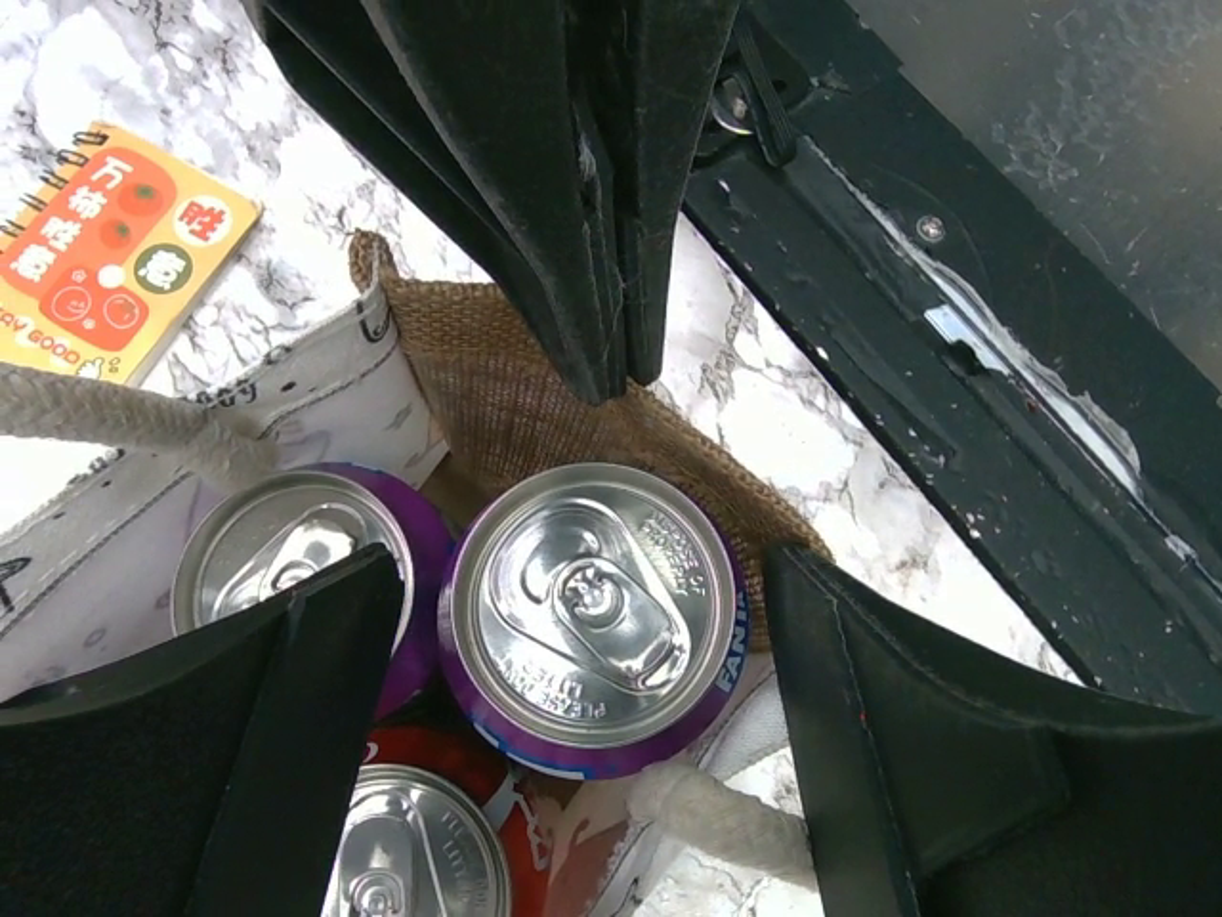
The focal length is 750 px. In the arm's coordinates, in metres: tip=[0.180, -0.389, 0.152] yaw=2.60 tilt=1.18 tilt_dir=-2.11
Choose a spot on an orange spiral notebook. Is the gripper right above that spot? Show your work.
Orange spiral notebook: pixel (105, 251)
Spot straight below the gripper: (581, 561)
Offset right in the picture: about -0.198 m
Offset up in the picture: about 0.146 m
Picture right, in the arm's axes = (cos(yaw), sin(yaw)) = (cos(2.60), sin(2.60)) = (-0.857, 0.516)
Picture up, in the arm's axes = (-sin(yaw), cos(yaw)) = (-0.516, -0.857)
Move = offset right * picture right + offset up * picture up = -0.198 * (-0.857, 0.516) + 0.146 * (-0.516, -0.857) = (0.094, -0.227) m
Goal = tip + move = (0.180, -0.389) + (0.094, -0.227) = (0.274, -0.616) m
Length of the move = sqrt(0.094^2 + (-0.227)^2) = 0.246 m
Lined up (within 0.02 m)? 0.246 >= 0.02, so no
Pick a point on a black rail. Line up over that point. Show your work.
Black rail: pixel (955, 344)
Spot straight below the gripper: (581, 561)
Offset right in the picture: about 0.148 m
Offset up in the picture: about 0.113 m
Picture right, in the arm's axes = (cos(yaw), sin(yaw)) = (cos(2.60), sin(2.60)) = (-0.857, 0.516)
Picture up, in the arm's axes = (-sin(yaw), cos(yaw)) = (-0.516, -0.857)
Move = offset right * picture right + offset up * picture up = 0.148 * (-0.857, 0.516) + 0.113 * (-0.516, -0.857) = (-0.185, -0.020) m
Goal = tip + move = (0.180, -0.389) + (-0.185, -0.020) = (-0.005, -0.409) m
Length of the move = sqrt((-0.185)^2 + (-0.020)^2) = 0.186 m
Lined up to begin with (within 0.02 m)? 0.186 >= 0.02, so no
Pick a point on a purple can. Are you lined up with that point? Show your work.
Purple can: pixel (596, 612)
Spot straight below the gripper: (581, 561)
Offset right in the picture: about 0.003 m
Offset up in the picture: about -0.011 m
Picture right, in the arm's axes = (cos(yaw), sin(yaw)) = (cos(2.60), sin(2.60)) = (-0.857, 0.516)
Picture up, in the arm's axes = (-sin(yaw), cos(yaw)) = (-0.516, -0.857)
Move = offset right * picture right + offset up * picture up = 0.003 * (-0.857, 0.516) + (-0.011) * (-0.516, -0.857) = (0.003, 0.011) m
Goal = tip + move = (0.180, -0.389) + (0.003, 0.011) = (0.183, -0.378) m
Length of the move = sqrt(0.003^2 + 0.011^2) = 0.011 m
Lined up (within 0.02 m)? 0.011 < 0.02, so yes
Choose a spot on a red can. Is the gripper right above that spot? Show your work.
Red can: pixel (411, 841)
Spot straight below the gripper: (581, 561)
Offset right in the picture: about -0.036 m
Offset up in the picture: about -0.054 m
Picture right, in the arm's axes = (cos(yaw), sin(yaw)) = (cos(2.60), sin(2.60)) = (-0.857, 0.516)
Picture up, in the arm's axes = (-sin(yaw), cos(yaw)) = (-0.516, -0.857)
Move = offset right * picture right + offset up * picture up = -0.036 * (-0.857, 0.516) + (-0.054) * (-0.516, -0.857) = (0.059, 0.028) m
Goal = tip + move = (0.180, -0.389) + (0.059, 0.028) = (0.239, -0.361) m
Length of the move = sqrt(0.059^2 + 0.028^2) = 0.065 m
Lined up (within 0.02 m)? 0.065 >= 0.02, so no
